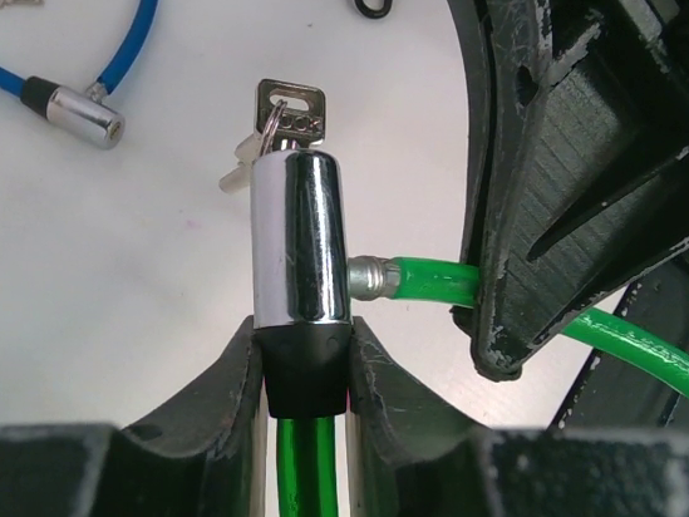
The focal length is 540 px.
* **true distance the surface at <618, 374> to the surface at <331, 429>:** 12.9 in
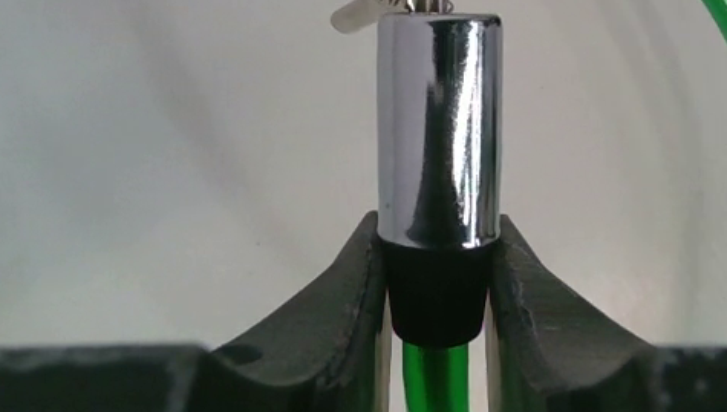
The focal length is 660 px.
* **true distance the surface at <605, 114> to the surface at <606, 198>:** 1.6 in
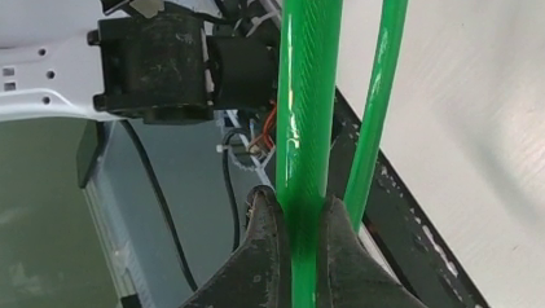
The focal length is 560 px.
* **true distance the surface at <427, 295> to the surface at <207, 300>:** 12.7 in
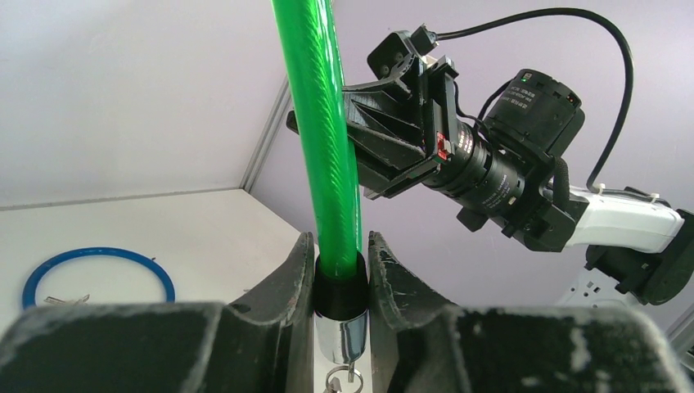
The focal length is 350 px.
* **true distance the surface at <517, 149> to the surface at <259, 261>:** 22.7 in
